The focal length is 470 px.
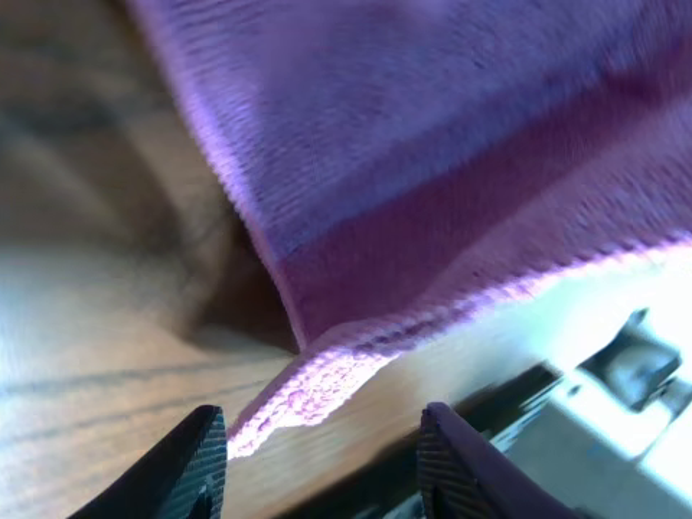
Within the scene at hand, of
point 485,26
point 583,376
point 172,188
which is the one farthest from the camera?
point 583,376

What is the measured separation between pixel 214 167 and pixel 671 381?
355.1cm

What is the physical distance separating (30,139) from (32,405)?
6.4 cm

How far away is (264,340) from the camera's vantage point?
0.15m

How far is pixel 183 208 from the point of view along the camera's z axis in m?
0.10

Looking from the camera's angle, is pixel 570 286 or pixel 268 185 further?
pixel 570 286

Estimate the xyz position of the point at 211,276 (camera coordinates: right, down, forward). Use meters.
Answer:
(-0.036, 0.004, 0.121)

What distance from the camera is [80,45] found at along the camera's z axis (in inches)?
2.96

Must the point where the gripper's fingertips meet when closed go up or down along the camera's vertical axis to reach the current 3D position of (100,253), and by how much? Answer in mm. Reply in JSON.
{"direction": "up", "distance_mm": 35}

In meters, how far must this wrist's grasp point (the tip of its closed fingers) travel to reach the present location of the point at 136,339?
0.05

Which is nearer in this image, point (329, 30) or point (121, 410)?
point (329, 30)

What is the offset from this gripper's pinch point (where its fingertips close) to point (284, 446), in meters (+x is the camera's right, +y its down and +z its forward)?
(-0.019, 0.047, 0.106)

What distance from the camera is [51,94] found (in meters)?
0.08

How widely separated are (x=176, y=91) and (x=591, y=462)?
12.142 ft

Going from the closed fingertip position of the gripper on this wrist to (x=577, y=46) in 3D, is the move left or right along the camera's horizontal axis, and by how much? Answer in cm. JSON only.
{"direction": "right", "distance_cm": 7.3}

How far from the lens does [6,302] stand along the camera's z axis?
3.46 inches

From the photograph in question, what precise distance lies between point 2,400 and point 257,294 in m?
0.07

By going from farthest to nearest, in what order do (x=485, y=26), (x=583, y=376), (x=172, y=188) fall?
(x=583, y=376)
(x=485, y=26)
(x=172, y=188)

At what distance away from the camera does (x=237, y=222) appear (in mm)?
118

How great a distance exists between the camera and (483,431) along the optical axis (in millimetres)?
363

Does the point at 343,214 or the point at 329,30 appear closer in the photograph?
the point at 329,30

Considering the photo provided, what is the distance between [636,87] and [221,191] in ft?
0.42

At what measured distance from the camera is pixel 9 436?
0.10 meters

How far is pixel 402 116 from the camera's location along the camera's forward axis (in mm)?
123

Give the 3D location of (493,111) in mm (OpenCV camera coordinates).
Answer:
(42, -43, 138)

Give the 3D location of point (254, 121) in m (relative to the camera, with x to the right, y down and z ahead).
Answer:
(-0.020, -0.030, 0.102)

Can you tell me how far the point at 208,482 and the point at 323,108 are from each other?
3.28 inches
